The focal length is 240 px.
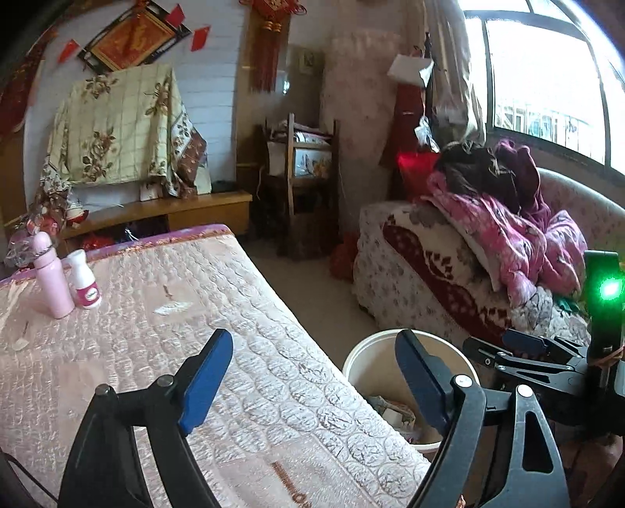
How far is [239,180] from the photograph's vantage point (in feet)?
5.343

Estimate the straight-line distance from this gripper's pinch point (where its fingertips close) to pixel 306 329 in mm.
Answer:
889

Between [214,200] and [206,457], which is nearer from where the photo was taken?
[206,457]

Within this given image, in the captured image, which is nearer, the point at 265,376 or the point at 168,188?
the point at 265,376

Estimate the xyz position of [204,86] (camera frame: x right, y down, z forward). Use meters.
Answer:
(-0.741, -1.252, 1.180)

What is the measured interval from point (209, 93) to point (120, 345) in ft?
5.570

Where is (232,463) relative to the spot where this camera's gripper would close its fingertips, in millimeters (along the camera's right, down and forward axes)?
(-73, 145, 26)

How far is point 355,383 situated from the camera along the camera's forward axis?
1.548 ft

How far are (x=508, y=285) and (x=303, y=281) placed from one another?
1024 mm

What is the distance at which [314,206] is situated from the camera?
5.099 feet

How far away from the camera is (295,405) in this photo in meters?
0.226

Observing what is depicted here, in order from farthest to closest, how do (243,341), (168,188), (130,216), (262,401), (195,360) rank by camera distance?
1. (168,188)
2. (130,216)
3. (243,341)
4. (262,401)
5. (195,360)

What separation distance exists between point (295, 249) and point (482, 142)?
1399 millimetres

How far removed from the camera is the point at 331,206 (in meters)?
1.563

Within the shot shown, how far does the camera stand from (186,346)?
28.4 centimetres

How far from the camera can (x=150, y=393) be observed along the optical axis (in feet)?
0.198

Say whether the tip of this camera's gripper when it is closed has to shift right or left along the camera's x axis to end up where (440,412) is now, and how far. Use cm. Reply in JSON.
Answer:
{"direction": "right", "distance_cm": 4.3}

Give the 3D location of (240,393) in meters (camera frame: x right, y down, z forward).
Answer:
(-0.080, 0.140, 0.233)

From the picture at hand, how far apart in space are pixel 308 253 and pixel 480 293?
3.664 feet

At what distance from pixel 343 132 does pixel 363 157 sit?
0.225 m

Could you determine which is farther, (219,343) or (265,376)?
(265,376)

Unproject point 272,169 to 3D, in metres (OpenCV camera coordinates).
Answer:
(-0.269, -0.668, 1.520)

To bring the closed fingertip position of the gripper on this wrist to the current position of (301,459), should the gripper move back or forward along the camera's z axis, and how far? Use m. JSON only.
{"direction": "forward", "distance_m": 0.040}

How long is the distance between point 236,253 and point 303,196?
1019 mm

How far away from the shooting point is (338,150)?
141.9cm

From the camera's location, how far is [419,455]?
169mm

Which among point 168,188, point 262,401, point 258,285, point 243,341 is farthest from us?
point 168,188
